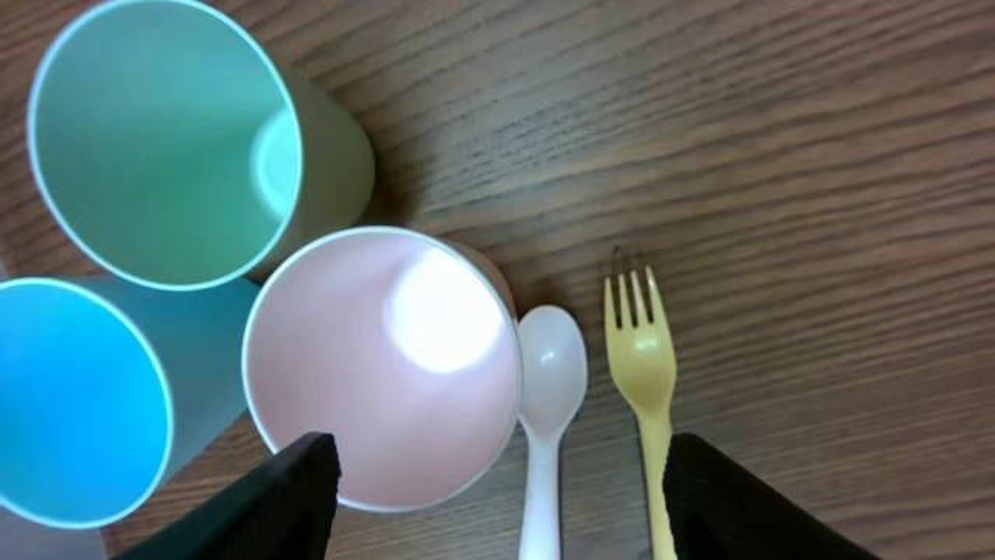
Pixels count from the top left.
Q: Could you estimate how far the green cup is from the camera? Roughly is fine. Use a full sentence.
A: The distance from the camera to the green cup comes out to 189 millimetres.
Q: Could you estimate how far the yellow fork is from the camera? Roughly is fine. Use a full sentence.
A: The distance from the camera to the yellow fork comes out to 197 millimetres.
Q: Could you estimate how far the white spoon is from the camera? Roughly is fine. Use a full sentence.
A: The distance from the camera to the white spoon comes out to 198 millimetres.
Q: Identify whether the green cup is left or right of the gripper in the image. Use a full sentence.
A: Aligning the TCP with the green cup requires a shift to the left.
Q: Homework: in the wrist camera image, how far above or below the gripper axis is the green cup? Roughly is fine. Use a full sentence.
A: On the wrist cam picture, the green cup is away from where the fingers aim, vertically, by 34 millimetres up.
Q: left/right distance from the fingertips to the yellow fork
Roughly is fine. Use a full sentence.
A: The horizontal offset in the image from the tool tip to the yellow fork is 56 millimetres right.
